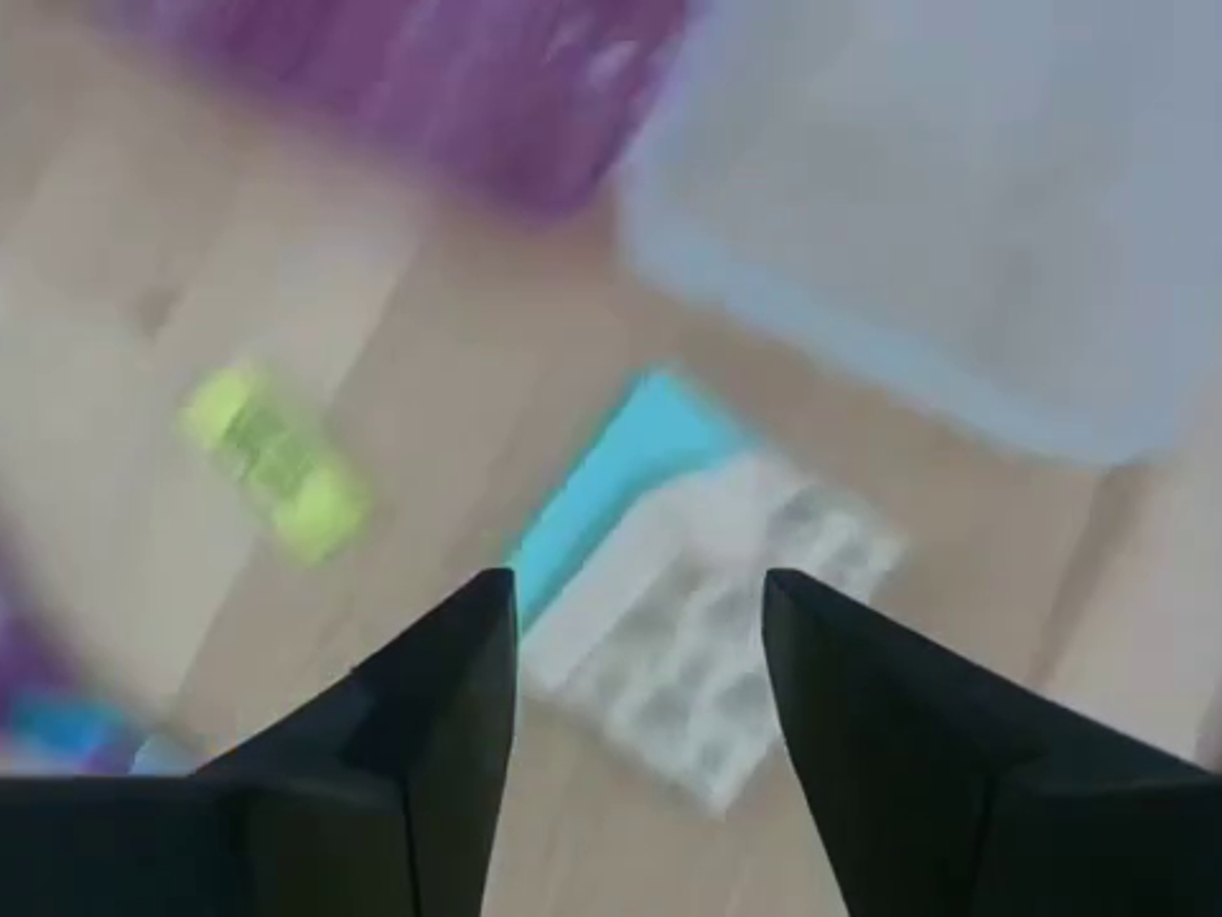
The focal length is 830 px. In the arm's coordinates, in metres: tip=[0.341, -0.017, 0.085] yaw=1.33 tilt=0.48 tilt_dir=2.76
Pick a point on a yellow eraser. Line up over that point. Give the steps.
Yellow eraser: at (266, 444)
Where the gripper would land: (591, 593)
Error right in the picture ≈ -0.078 m
Error up in the picture ≈ 0.035 m
Picture right, in the arm's axes = (cos(yaw), sin(yaw)) = (cos(1.33), sin(1.33)) = (0.238, 0.971)
Picture up, in the arm's axes = (-sin(yaw), cos(yaw)) = (-0.971, 0.238)
Move = error right × picture right + error up × picture up = -0.078 × (0.238, 0.971) + 0.035 × (-0.971, 0.238) = (-0.053, -0.067) m
Target = tip + move = (0.341, -0.017) + (-0.053, -0.067) = (0.288, -0.084) m
Distance to move = √((-0.053)² + (-0.067)²) = 0.085 m
Lined up already (within 0.02 m)? 0.085 ≥ 0.02, so no
